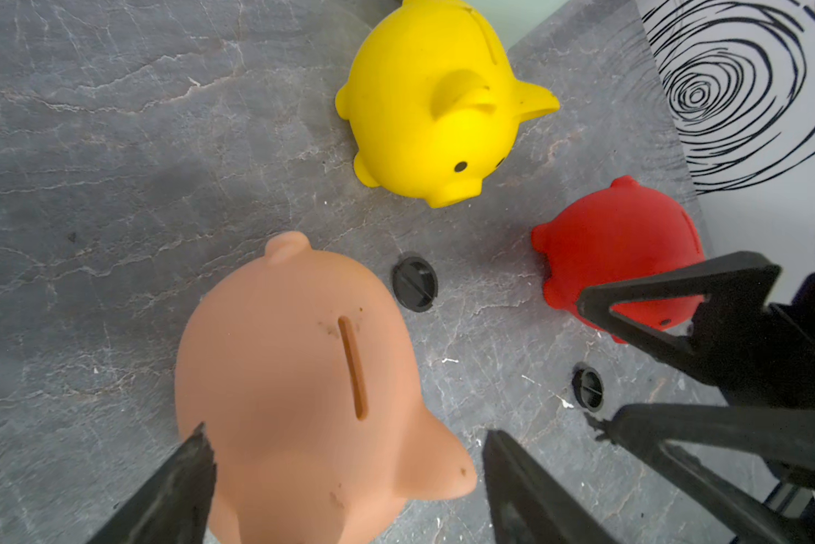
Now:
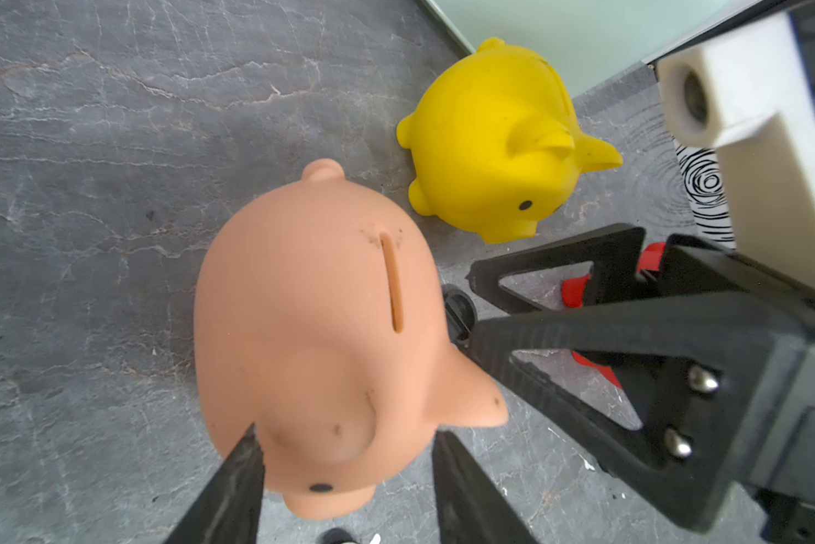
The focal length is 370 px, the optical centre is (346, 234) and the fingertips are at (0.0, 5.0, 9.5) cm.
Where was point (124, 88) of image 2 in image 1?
[25, 110]
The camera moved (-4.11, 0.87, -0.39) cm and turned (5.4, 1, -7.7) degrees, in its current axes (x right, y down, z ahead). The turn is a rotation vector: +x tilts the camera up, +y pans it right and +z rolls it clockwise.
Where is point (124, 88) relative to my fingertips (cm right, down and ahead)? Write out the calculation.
Same point in image 1: (25, 110)
Lens distortion: small
Without the rotation = (25, 110) rotated by (-5.4, -1, 7.7) degrees = (41, 105)
Disparity in x = 41 - 124 = -83 px
Pixels from centre = 41 - 346 = -305 px
Depth = (focal length * move right - pixels from centre * move ahead) / disparity = (370 * (-4.11) - (-305) * (-0.39)) / (-83) = (-1520.7 - 118.95) / (-83) = -1639.65 / (-83) = 19.8 cm
Right of the camera ~ -11.9 cm
Down from the camera ~ -7.3 cm
Offset = (right, down, depth) - fingertips = (-11.9, -7.3, 19.8) - (0.0, 5.0, 9.5) = (-11.9, -12.3, 10.3) cm
Between the fingers? no
